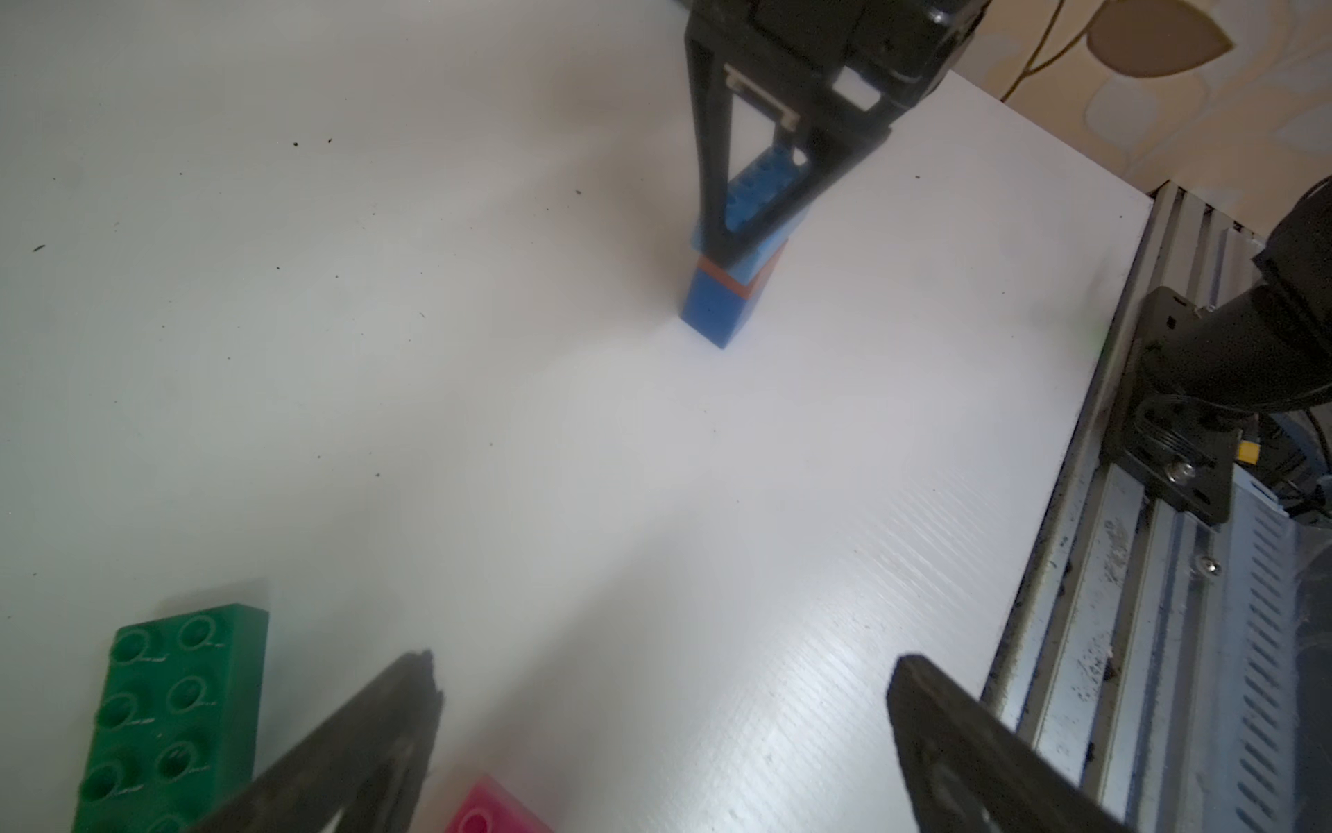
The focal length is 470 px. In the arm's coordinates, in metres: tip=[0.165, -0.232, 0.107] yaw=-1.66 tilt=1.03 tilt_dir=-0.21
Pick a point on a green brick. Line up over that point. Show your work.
Green brick: at (177, 713)
Where the gripper would land: (615, 696)
Offset right in the picture ≈ -0.132 m
Offset up in the picture ≈ -0.006 m
Picture right, in the arm's axes = (cos(yaw), sin(yaw)) = (cos(-1.66), sin(-1.66)) = (-0.089, -0.996)
Picture up, in the arm's axes = (-sin(yaw), cos(yaw)) = (0.996, -0.089)
Move = offset right × picture right + offset up × picture up = -0.132 × (-0.089, -0.996) + (-0.006) × (0.996, -0.089) = (0.006, 0.132) m
Target = tip + move = (0.165, -0.232) + (0.006, 0.132) = (0.171, -0.100) m
Length of the move = √(0.006² + 0.132²) = 0.132 m
Already lined up (within 0.02 m)? 0.132 ≥ 0.02, so no
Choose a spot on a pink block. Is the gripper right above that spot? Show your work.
Pink block: at (492, 805)
Where the gripper would land: (615, 696)
Offset right in the picture ≈ -0.039 m
Offset up in the picture ≈ -0.029 m
Picture right, in the arm's axes = (cos(yaw), sin(yaw)) = (cos(-1.66), sin(-1.66)) = (-0.089, -0.996)
Picture up, in the arm's axes = (-sin(yaw), cos(yaw)) = (0.996, -0.089)
Move = offset right × picture right + offset up × picture up = -0.039 × (-0.089, -0.996) + (-0.029) × (0.996, -0.089) = (-0.025, 0.041) m
Target = tip + move = (0.165, -0.232) + (-0.025, 0.041) = (0.140, -0.191) m
Length of the move = √((-0.025)² + 0.041²) = 0.048 m
Lined up (within 0.02 m)? 0.048 ≥ 0.02, so no
